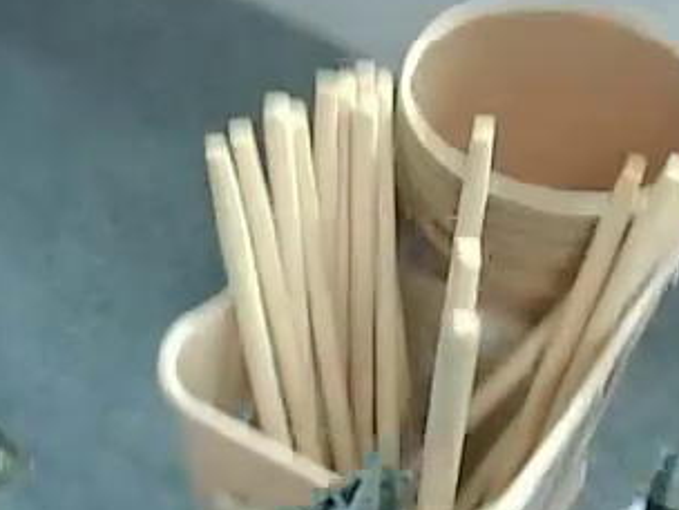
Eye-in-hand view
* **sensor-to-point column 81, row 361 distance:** 42 cm
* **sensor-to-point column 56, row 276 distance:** 46 cm
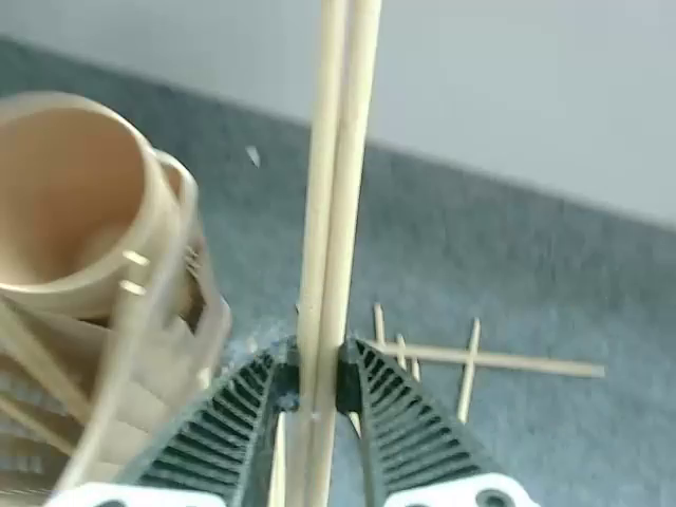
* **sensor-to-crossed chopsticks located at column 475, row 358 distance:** 34 cm
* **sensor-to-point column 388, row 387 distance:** 10 cm
